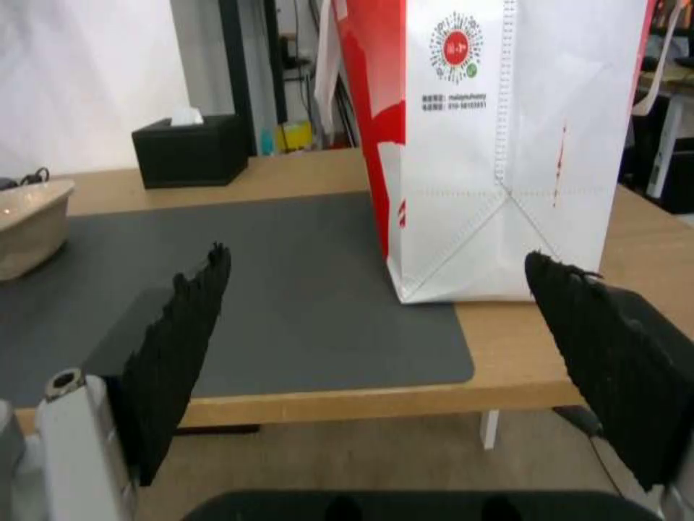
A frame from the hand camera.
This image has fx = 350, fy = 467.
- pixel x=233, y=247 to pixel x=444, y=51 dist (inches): 14
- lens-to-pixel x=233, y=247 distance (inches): 21
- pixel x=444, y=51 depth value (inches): 13
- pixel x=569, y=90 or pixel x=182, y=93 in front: pixel x=569, y=90
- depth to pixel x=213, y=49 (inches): 39
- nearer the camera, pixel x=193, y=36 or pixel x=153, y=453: pixel x=153, y=453
